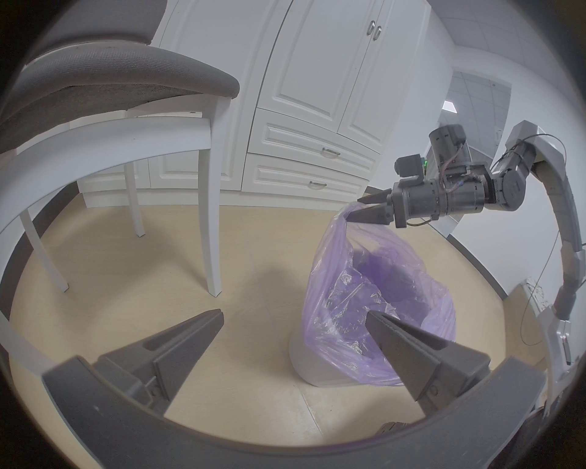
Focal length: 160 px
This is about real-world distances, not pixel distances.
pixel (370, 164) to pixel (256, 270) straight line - 89.4 centimeters
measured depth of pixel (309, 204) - 91.5 centimeters
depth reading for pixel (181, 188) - 57.9 centimeters
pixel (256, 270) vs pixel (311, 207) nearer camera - pixel (256, 270)
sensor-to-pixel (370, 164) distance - 86.4 centimeters
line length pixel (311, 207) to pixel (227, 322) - 76.0 centimeters
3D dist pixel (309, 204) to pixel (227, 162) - 50.3 centimeters
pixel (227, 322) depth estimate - 33.0 centimeters
